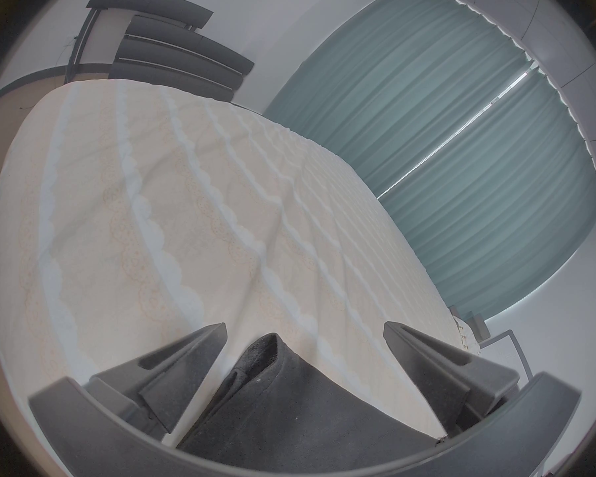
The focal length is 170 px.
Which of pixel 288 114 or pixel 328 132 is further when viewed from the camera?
pixel 288 114

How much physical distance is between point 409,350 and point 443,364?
0.065ft

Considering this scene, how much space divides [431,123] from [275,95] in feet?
5.929

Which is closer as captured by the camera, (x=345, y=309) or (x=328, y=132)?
(x=345, y=309)

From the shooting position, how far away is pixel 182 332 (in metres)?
0.085

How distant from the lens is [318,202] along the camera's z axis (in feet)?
1.100

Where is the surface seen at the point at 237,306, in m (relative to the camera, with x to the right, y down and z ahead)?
(-0.045, 0.051, 0.119)

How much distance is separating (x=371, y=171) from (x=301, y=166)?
1248 mm

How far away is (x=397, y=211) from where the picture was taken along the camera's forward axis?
135.2 cm

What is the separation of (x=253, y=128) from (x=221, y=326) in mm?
386

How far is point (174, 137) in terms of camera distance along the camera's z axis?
0.556ft

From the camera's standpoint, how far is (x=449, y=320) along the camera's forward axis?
0.742 m

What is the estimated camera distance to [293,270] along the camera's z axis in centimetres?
18.4

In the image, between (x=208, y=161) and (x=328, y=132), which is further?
(x=328, y=132)

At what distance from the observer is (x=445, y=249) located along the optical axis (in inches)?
47.92

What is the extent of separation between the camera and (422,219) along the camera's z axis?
4.153 ft

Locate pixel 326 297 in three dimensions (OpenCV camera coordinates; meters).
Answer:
(0.034, 0.069, 0.194)

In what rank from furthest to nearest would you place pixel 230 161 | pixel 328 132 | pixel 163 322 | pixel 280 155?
pixel 328 132, pixel 280 155, pixel 230 161, pixel 163 322

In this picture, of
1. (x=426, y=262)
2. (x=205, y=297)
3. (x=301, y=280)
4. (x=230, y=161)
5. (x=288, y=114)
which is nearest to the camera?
(x=205, y=297)

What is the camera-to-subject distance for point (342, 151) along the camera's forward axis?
4.832 ft

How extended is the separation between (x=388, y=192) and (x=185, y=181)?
154.6cm

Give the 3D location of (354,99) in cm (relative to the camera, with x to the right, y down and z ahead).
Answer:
(51.9, -132.3, 131.4)

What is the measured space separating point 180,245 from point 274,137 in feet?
1.234
